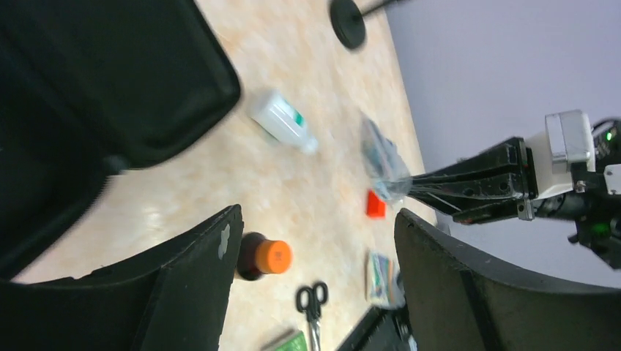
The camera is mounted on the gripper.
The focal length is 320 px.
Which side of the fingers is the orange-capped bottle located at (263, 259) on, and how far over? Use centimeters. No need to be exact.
4 cm left
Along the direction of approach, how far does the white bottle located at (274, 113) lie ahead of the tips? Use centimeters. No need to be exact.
22 cm
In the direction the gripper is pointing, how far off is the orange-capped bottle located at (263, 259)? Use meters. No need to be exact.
0.04 m
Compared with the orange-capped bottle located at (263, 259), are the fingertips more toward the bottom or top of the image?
top
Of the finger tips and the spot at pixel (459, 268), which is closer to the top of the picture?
the finger tips
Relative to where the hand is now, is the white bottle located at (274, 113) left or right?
left
